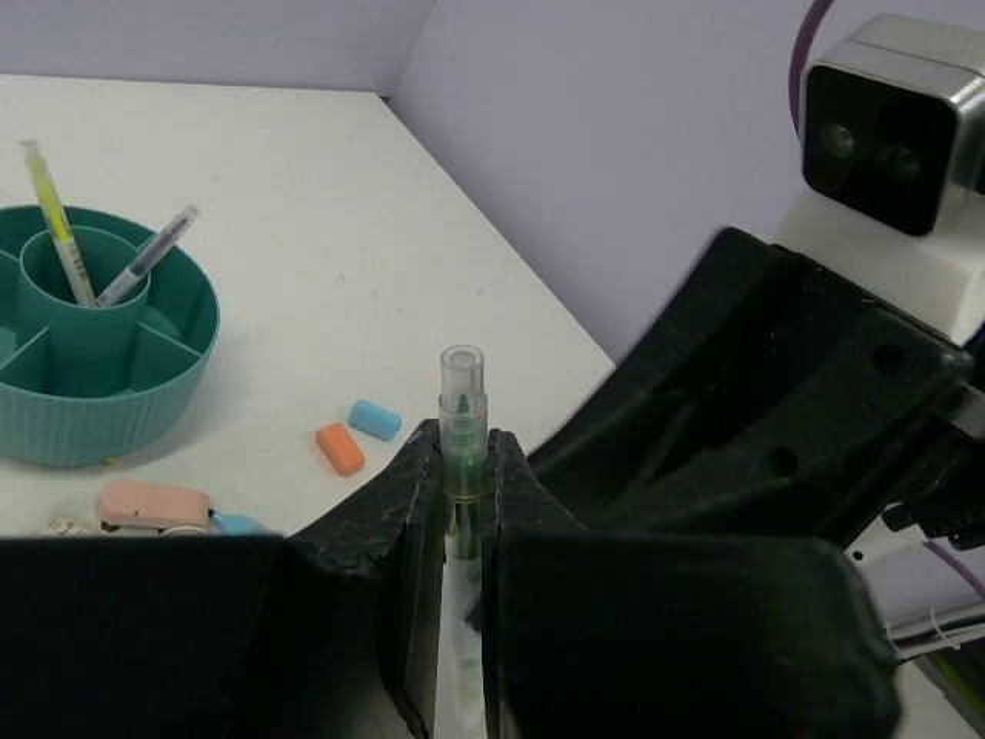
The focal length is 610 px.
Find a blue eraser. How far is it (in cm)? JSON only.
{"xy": [373, 419], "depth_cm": 50.8}
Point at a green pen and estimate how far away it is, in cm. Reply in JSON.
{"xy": [464, 404], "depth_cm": 11.5}
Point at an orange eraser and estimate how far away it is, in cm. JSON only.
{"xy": [340, 448], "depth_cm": 47.4}
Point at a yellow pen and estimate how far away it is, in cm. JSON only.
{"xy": [46, 200], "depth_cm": 31.6}
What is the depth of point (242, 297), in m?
0.529
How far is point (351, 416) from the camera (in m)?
0.506
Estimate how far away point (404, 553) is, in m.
0.082
